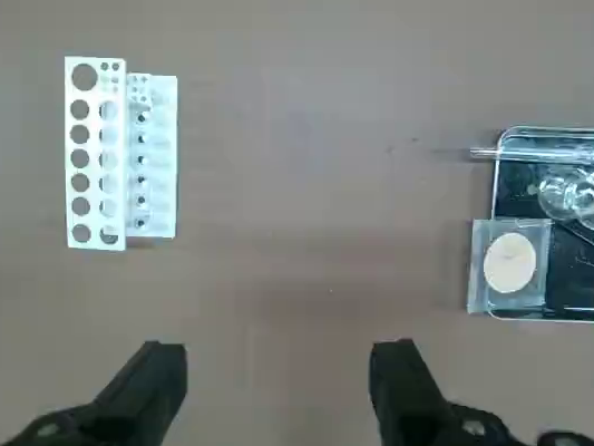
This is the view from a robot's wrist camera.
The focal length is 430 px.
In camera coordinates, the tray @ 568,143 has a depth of 562 mm.
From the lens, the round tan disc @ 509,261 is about 572 mm away.
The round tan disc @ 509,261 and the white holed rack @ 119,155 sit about 515 mm from each other.
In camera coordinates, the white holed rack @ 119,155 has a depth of 506 mm.
